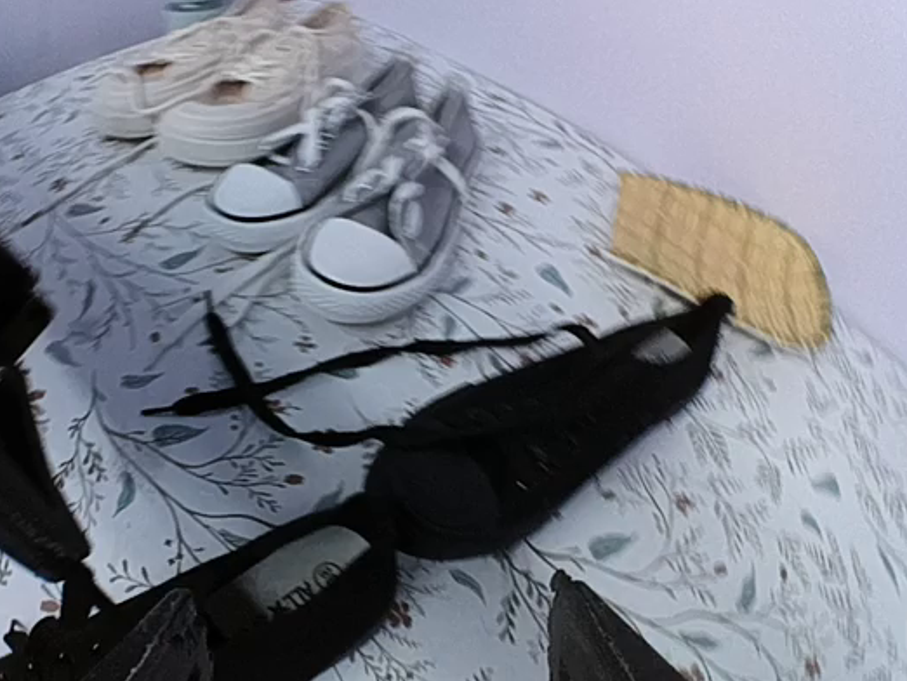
Would the flowered table cover located at (751, 535) remain out ahead of the end effector after it moves 10cm forward?
a. Yes b. No
Answer: a
I need to center on the printed insole located at (280, 584). Shift left or right?
a. right b. left
Answer: b
Say whether the arm needs to shift left or right to align with the flowered table cover located at (751, 535).
a. left b. right
Answer: b
What distance separates the printed insole located at (280, 584) from the camera?
a. 52.4cm b. 33.8cm c. 81.0cm d. 21.8cm
Answer: d
